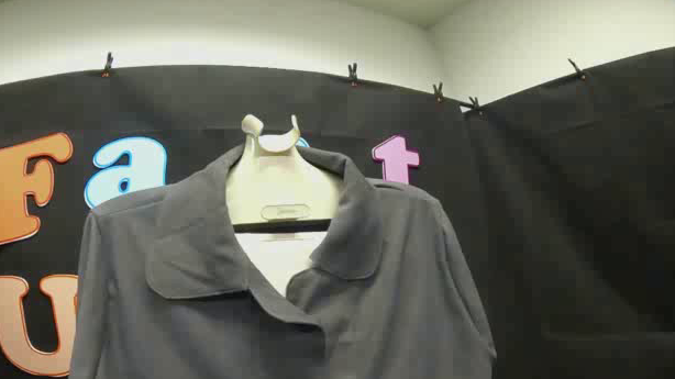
Need depth of the spot at pixel column 147, row 280 from the camera. 11in
Need depth of the spot at pixel column 143, row 76 from the camera. 39in
Need depth of the spot at pixel column 393, row 151 from the camera. 49in
Need depth of the spot at pixel column 412, row 197 from the camera. 16in
Need depth of the spot at pixel column 175, row 204 from the camera. 13in
Need depth of the spot at pixel column 299, row 241 from the camera. 14in
